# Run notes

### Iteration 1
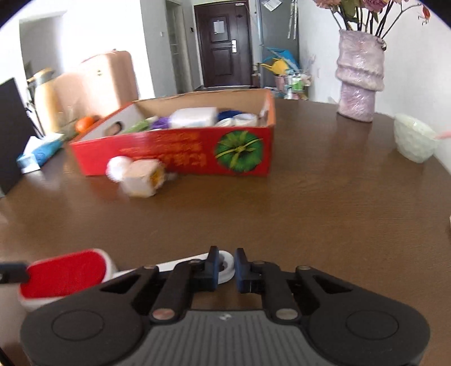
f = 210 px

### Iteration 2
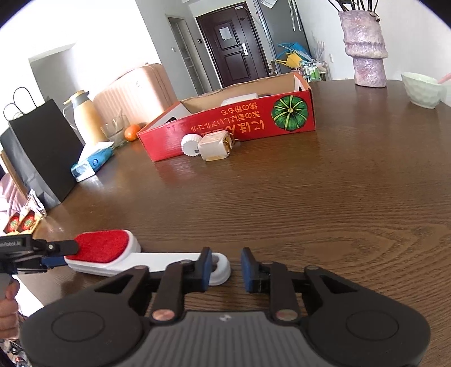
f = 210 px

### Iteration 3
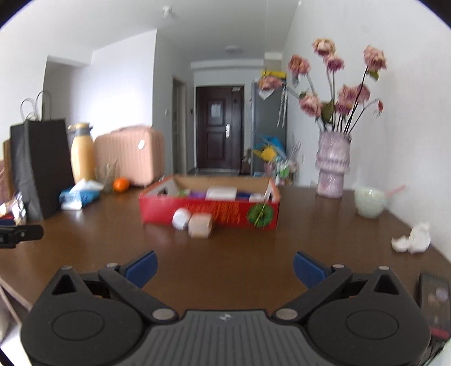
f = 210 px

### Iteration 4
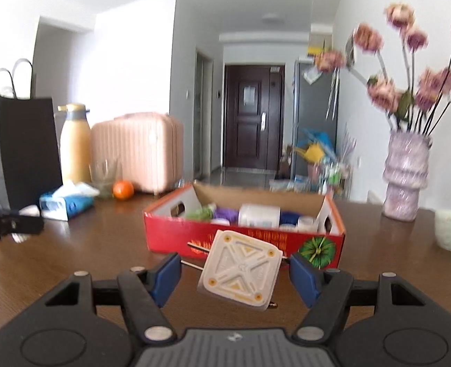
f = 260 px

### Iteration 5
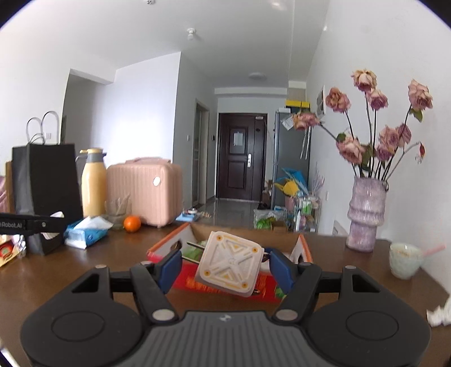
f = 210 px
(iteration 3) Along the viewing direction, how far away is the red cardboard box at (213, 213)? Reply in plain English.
The distance from the camera to the red cardboard box at (213, 213) comes out to 0.458 metres.

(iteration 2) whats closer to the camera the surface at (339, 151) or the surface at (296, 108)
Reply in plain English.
Comparing how far the surface at (339, 151) and the surface at (296, 108) are from the camera, the nearer is the surface at (339, 151).

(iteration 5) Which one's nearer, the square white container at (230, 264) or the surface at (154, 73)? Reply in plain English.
Of the surface at (154, 73) and the square white container at (230, 264), the one nearer the lens is the square white container at (230, 264).

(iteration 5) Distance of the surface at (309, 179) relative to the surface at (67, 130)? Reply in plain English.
The surface at (67, 130) and the surface at (309, 179) are 4.791 metres apart.

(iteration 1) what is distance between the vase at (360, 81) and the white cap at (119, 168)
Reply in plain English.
The actual distance between the vase at (360, 81) and the white cap at (119, 168) is close to 0.534 metres.

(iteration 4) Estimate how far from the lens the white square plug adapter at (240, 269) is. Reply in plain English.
The distance from the camera to the white square plug adapter at (240, 269) is 0.126 metres.

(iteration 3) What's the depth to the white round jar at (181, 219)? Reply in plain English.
The estimated depth of the white round jar at (181, 219) from the camera is 0.452 metres.

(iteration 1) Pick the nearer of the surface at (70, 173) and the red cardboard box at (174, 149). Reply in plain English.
In the comparison between the surface at (70, 173) and the red cardboard box at (174, 149), the closer to the camera is the red cardboard box at (174, 149).

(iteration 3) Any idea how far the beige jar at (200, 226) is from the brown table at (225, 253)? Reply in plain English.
The distance of the beige jar at (200, 226) from the brown table at (225, 253) is about 0.086 metres.

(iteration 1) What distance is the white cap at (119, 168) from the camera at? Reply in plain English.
From the look of it, the white cap at (119, 168) is 0.265 metres from the camera.

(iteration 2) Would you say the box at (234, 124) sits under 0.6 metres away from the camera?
Yes.

